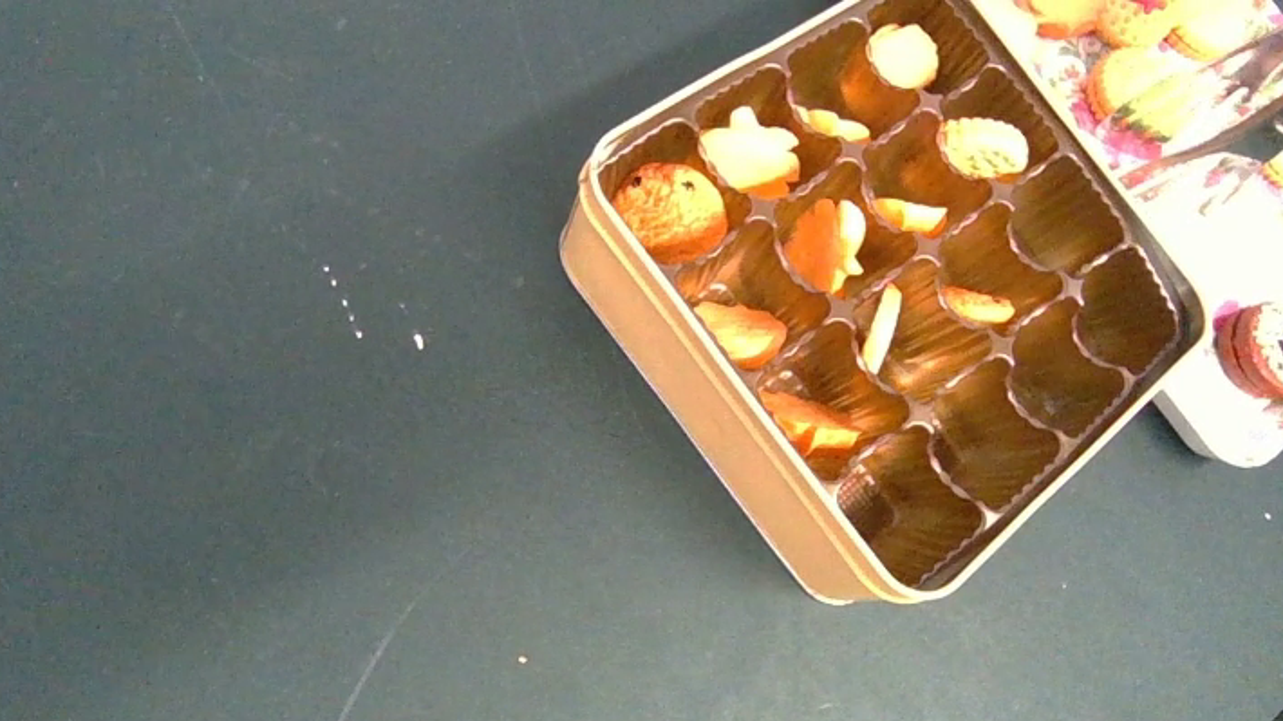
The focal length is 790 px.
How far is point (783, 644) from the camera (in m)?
0.28
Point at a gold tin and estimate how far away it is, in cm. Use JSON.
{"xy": [991, 405], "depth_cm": 28.6}
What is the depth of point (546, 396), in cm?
28.5
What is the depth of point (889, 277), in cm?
27.0
